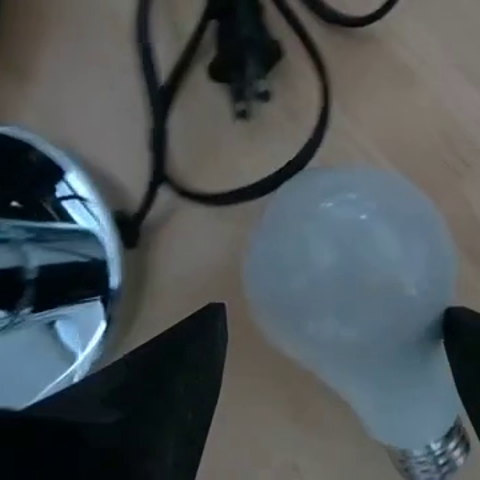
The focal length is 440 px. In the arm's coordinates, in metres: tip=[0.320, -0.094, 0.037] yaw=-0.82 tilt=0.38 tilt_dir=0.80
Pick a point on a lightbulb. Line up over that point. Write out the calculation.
Lightbulb: pixel (354, 299)
Spot straight below the gripper: (337, 316)
Gap right in the picture ~ 0.004 m
Gap up in the picture ~ 0.004 m
Picture right, in the arm's axes = (cos(yaw), sin(yaw)) = (cos(-0.82), sin(-0.82)) = (0.682, -0.731)
Picture up, in the arm's axes = (-sin(yaw), cos(yaw)) = (0.731, 0.682)
Move = gap right * picture right + gap up * picture up = 0.004 * (0.682, -0.731) + 0.004 * (0.731, 0.682) = (0.006, 0.000) m
New position = tip + move = (0.320, -0.094) + (0.006, 0.000) = (0.326, -0.094) m
Distance to move = sqrt(0.006**2 + 0.000**2) = 0.006 m
Lined up already (within 0.02 m)? 0.006 < 0.02, so yes
